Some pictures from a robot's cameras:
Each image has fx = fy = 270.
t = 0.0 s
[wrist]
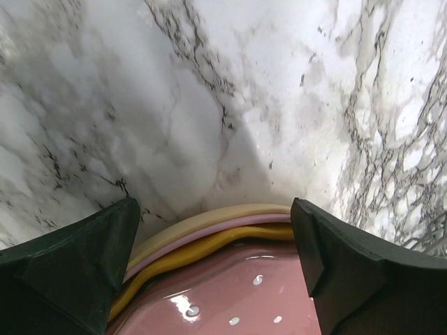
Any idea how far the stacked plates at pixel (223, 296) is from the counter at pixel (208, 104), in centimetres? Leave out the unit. 11.2
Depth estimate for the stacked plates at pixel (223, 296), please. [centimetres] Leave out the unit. 16.4
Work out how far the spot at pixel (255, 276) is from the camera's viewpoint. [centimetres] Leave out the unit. 16.5
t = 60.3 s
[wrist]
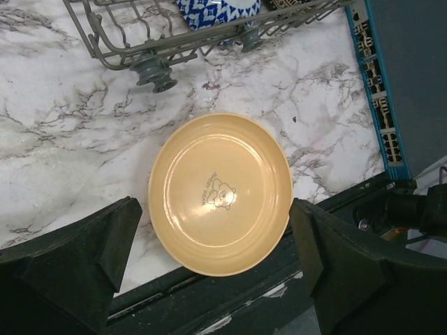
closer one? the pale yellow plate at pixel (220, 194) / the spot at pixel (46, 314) spot at pixel (46, 314)
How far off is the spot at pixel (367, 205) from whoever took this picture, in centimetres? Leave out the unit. 49.4
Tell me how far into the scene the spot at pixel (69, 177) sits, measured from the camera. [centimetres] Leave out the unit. 28.1
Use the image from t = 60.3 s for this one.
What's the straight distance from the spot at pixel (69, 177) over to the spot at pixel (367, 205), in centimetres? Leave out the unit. 47.2
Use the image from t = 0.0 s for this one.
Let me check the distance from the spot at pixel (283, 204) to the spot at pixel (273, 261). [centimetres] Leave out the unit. 4.8
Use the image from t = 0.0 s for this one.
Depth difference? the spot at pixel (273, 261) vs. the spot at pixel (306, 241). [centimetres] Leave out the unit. 3.4
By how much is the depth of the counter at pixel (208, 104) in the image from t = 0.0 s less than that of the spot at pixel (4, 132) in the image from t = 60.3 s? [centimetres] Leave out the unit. 11.7
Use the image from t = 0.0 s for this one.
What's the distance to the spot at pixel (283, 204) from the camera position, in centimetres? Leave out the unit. 19.8
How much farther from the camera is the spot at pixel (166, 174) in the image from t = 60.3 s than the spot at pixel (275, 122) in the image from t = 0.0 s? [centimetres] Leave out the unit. 15.8
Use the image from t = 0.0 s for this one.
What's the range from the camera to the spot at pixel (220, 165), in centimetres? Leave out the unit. 16.1
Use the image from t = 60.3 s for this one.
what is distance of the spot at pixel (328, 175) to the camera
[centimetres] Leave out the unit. 45.9
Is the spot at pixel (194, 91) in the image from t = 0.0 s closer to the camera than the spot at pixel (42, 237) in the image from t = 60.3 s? no
